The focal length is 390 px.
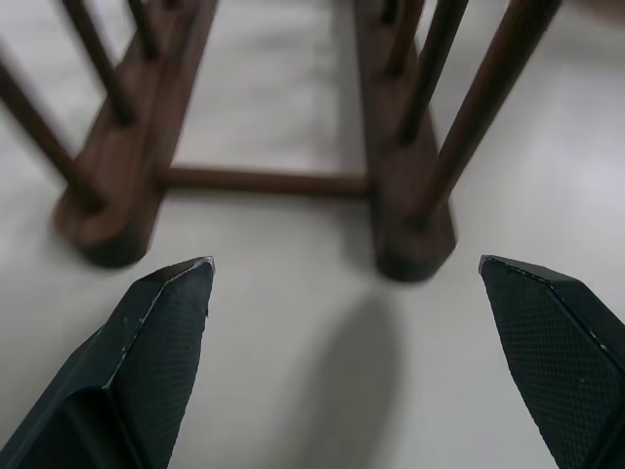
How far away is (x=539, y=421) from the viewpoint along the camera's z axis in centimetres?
7.6

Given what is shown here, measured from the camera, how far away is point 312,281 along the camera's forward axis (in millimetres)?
133

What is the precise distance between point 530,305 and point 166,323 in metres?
0.073

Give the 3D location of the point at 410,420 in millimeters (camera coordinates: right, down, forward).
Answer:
(28, 54, 112)

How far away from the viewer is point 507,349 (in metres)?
0.090

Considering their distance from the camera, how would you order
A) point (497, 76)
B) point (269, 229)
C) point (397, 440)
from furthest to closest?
point (269, 229) → point (397, 440) → point (497, 76)

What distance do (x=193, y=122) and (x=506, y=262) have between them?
0.143m

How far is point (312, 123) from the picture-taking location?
17.6cm

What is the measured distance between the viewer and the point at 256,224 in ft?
0.474

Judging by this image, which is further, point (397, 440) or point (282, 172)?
point (282, 172)

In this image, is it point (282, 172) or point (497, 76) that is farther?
point (282, 172)

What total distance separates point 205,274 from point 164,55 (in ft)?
0.414

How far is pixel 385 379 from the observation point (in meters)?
0.118

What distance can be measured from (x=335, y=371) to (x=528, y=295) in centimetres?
6.1

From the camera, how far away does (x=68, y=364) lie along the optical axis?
0.063 metres

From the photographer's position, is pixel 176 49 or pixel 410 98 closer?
pixel 410 98

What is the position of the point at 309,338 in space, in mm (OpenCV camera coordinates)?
(-1, 33, 123)

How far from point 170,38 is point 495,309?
7.00 inches

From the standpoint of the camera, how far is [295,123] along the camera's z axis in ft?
0.576

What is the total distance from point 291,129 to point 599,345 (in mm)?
142

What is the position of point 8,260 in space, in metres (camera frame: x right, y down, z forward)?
(-0.106, 0.008, 0.131)

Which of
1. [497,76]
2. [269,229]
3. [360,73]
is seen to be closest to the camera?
[497,76]

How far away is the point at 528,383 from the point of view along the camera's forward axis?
0.080m
